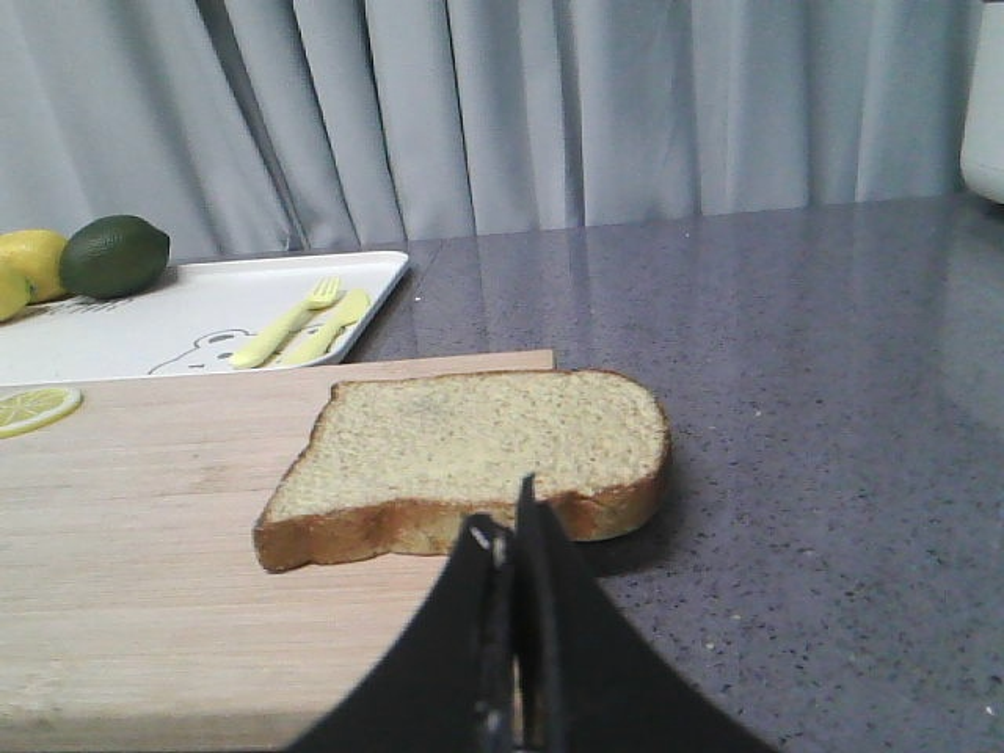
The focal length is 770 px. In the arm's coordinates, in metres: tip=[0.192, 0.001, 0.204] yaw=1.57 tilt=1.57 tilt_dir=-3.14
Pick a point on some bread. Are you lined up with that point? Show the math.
Bread: at (469, 455)
Where the gripper would land, going straight down: below the picture
Error right in the picture ≈ -0.022 m
Error up in the picture ≈ 0.152 m
Picture right, in the arm's axes = (cos(yaw), sin(yaw)) = (cos(1.57), sin(1.57)) = (0.001, 1.000)
Picture up, in the arm's axes = (-sin(yaw), cos(yaw)) = (-1.000, 0.001)
Move = error right × picture right + error up × picture up = -0.022 × (0.001, 1.000) + 0.152 × (-1.000, 0.001) = (-0.152, -0.022) m
Goal = tip + move = (0.192, 0.001) + (-0.152, -0.022) = (0.040, -0.021) m
Length of the move = √((-0.152)² + (-0.022)²) = 0.154 m
Lined up (within 0.02 m)? 0.154 ≥ 0.02, so no
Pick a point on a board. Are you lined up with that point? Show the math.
Board: at (143, 565)
Where the gripper would land, going straight down: below the picture
Error right in the picture ≈ -0.137 m
Error up in the picture ≈ 0.128 m
Picture right, in the arm's axes = (cos(yaw), sin(yaw)) = (cos(1.57), sin(1.57)) = (0.001, 1.000)
Picture up, in the arm's axes = (-sin(yaw), cos(yaw)) = (-1.000, 0.001)
Move = error right × picture right + error up × picture up = -0.137 × (0.001, 1.000) + 0.128 × (-1.000, 0.001) = (-0.128, -0.137) m
Goal = tip + move = (0.192, 0.001) + (-0.128, -0.137) = (0.064, -0.136) m
Length of the move = √((-0.128)² + (-0.137)²) = 0.187 m
Lined up (within 0.02 m)? 0.187 ≥ 0.02, so no
